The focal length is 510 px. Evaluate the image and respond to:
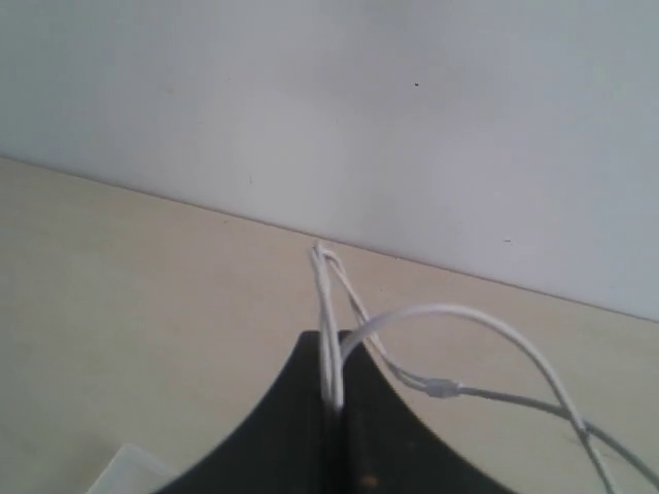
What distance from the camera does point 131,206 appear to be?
0.559 metres

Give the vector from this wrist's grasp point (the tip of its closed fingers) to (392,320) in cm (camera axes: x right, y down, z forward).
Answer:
(5.4, 4.5, 29.6)

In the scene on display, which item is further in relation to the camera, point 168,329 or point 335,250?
point 335,250

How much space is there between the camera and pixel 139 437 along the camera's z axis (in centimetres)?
33.5

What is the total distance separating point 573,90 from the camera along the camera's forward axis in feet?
1.124

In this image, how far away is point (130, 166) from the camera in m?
0.566

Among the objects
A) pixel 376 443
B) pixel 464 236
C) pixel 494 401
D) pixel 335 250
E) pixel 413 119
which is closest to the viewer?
pixel 376 443

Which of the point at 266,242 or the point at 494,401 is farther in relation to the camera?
the point at 266,242

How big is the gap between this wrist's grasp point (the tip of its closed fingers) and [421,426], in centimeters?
4.4

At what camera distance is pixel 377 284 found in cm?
45.5

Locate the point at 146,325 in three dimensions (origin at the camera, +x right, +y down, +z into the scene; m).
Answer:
(-0.148, 0.081, 0.416)

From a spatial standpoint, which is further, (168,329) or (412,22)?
(168,329)

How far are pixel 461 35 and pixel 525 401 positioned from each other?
0.841 feet

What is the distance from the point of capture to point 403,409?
0.083 m

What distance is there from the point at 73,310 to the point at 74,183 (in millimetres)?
220

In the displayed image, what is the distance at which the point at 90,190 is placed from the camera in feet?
1.917

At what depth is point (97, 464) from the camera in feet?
1.051

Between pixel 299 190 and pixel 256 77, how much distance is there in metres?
0.113

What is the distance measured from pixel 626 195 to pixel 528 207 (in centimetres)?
6.7

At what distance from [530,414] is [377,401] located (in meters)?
0.310

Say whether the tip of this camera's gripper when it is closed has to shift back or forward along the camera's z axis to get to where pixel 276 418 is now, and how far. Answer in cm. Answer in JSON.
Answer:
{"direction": "back", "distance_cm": 4.1}

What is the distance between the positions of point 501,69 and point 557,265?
17.3 cm

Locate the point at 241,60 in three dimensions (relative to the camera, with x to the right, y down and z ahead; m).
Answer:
(-0.073, -0.141, 0.431)

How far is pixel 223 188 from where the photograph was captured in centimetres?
53.0

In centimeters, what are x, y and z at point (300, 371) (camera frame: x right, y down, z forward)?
(-0.5, 2.7, 9.5)

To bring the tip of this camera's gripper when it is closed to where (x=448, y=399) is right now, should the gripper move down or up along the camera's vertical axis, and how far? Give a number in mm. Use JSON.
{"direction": "down", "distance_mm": 90}

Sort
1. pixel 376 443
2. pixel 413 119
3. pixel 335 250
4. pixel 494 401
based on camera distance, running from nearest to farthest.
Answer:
pixel 376 443 → pixel 494 401 → pixel 413 119 → pixel 335 250
